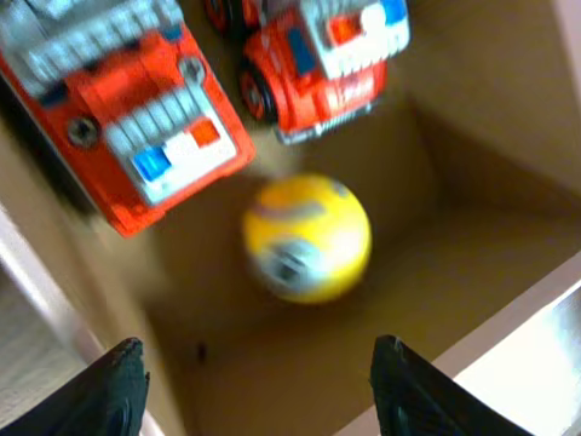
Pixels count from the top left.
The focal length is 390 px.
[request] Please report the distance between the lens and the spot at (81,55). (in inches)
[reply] That's 4.5 in.
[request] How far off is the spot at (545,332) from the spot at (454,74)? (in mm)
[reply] Close to 216 mm.
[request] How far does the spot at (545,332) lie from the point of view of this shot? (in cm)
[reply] Approximately 29.9 cm.
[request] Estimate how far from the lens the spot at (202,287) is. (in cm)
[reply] The depth is 19.8 cm.
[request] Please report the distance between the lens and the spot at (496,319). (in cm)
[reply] The spot at (496,319) sits about 13.8 cm away.
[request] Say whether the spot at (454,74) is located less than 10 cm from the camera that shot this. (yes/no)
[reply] No.
